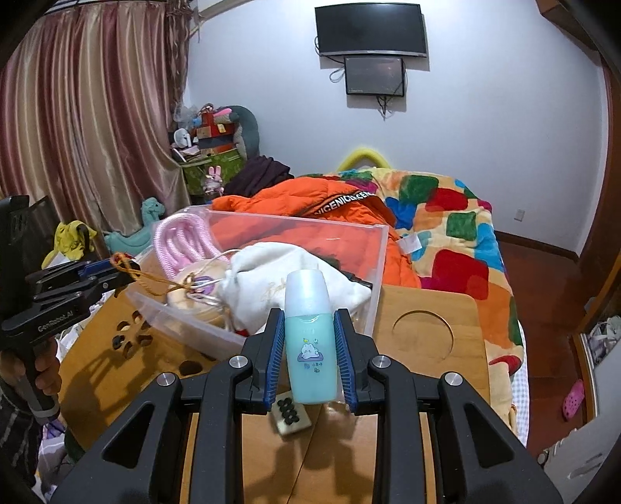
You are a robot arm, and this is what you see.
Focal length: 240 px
Checking pixel x=404, y=88 against pixel x=451, y=172, the farther from the camera turns out to be pixel x=451, y=172.
The nearer to the camera, of pixel x=251, y=150 and pixel x=425, y=145, is pixel x=425, y=145.
Measured from the camera, pixel x=178, y=353 is 21.6 cm away.
In terms of distance to the camera, between pixel x=424, y=174 and pixel x=246, y=309 the larger belongs to pixel x=424, y=174.
